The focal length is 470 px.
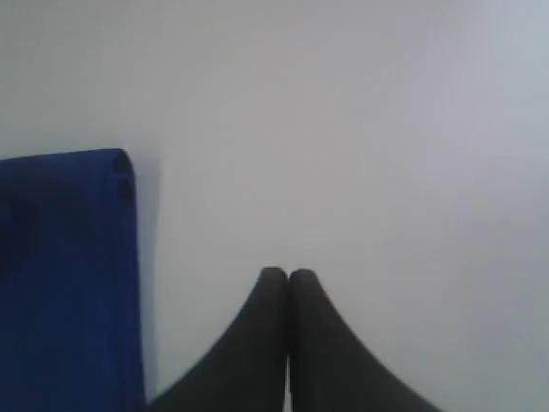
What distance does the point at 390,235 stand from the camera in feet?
0.841

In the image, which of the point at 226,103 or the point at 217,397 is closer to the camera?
the point at 217,397

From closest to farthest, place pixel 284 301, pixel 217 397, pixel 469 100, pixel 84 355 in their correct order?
pixel 217 397 → pixel 284 301 → pixel 84 355 → pixel 469 100

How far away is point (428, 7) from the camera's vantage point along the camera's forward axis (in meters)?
0.308

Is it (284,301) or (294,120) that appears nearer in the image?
(284,301)

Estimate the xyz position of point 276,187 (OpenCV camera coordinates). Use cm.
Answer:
(0.1, -1.0, 26.9)

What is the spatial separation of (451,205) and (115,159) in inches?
7.29

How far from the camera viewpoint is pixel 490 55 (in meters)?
0.293

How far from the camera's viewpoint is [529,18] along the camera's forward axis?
301 mm

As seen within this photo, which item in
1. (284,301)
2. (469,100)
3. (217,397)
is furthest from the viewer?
(469,100)

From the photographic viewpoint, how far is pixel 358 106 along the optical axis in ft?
0.934

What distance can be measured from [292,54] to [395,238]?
135mm

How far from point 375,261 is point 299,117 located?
0.318 ft

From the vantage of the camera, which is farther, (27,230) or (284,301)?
(27,230)

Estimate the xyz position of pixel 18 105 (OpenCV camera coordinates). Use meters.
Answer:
(-0.157, -0.062, 0.294)

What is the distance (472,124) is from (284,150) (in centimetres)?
11.3

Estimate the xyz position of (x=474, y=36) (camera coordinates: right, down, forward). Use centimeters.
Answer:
(12.9, -10.9, 29.8)

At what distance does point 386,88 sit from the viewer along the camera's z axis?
28.8 cm

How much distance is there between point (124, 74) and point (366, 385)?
0.906 feet

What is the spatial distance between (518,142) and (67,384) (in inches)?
10.57

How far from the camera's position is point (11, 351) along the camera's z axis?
232 mm

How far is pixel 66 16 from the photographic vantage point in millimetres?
317

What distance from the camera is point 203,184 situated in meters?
0.272
